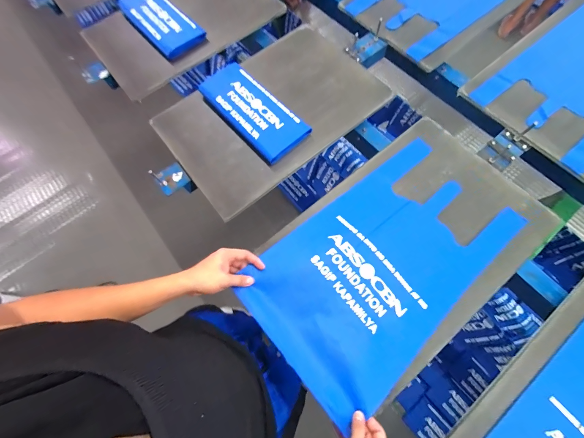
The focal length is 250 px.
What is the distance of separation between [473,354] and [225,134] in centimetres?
136.5

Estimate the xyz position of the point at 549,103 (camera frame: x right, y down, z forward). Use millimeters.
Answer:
(710, -319, 697)

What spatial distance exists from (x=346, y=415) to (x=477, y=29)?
3.650 feet

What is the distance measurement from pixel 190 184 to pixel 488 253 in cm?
74.0

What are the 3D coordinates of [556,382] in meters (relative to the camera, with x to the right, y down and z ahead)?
(0.494, 0.306, 0.473)

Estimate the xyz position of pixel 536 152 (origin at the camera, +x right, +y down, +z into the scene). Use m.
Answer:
(0.623, -0.169, 0.644)

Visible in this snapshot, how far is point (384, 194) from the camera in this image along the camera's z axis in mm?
606

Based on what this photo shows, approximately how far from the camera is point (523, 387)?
468mm

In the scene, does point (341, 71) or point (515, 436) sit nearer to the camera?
point (515, 436)

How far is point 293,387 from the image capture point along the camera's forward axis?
0.634 meters

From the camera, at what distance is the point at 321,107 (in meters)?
0.712

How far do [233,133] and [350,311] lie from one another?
0.519m

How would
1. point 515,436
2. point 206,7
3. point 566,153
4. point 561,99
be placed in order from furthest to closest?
point 206,7, point 561,99, point 566,153, point 515,436

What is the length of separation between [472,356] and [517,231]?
2.816 feet

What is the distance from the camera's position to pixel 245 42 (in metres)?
1.652

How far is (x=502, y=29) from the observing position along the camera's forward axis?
5.970ft

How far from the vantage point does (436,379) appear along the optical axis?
44.41 inches

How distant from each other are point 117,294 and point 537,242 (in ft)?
2.742

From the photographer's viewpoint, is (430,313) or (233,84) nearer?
(430,313)

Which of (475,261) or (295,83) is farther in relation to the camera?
(295,83)

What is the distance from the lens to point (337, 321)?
0.480 metres

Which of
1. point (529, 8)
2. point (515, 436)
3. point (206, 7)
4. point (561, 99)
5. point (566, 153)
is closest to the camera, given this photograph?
point (515, 436)

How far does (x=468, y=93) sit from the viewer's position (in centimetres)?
70.2
